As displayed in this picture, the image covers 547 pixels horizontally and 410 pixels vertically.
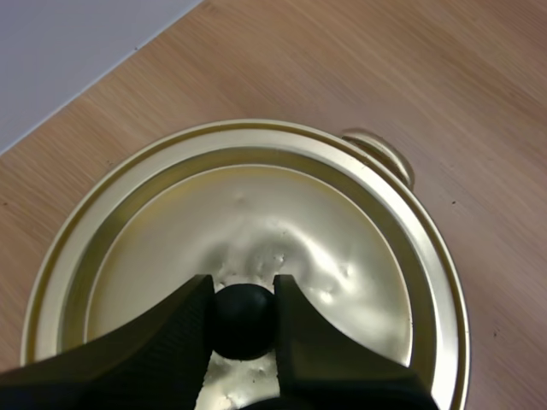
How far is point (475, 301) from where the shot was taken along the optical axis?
23.2 cm

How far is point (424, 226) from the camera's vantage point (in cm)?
14.1

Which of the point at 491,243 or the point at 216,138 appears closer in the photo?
the point at 216,138

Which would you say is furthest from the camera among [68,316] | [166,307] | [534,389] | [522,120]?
[522,120]

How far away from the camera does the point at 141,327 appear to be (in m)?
0.080

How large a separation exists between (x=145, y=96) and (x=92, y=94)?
4.2 centimetres

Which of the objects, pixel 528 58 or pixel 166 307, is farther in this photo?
pixel 528 58

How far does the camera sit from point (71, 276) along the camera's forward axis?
0.135 m

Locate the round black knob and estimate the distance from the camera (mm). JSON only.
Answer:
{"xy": [244, 320], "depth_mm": 112}

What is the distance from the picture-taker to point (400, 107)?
0.877ft

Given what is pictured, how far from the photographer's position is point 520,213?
0.816 feet

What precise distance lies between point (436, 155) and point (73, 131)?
28.2 centimetres

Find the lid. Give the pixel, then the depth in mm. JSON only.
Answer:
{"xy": [257, 214], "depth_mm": 155}

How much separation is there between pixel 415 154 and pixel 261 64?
144mm

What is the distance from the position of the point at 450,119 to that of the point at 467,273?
122 mm

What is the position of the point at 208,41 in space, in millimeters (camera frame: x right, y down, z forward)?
(-59, -137, 278)

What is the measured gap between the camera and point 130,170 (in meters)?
0.145

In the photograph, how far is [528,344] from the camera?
226mm

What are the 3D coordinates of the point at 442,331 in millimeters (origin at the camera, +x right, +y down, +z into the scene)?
(65, 51, 133)
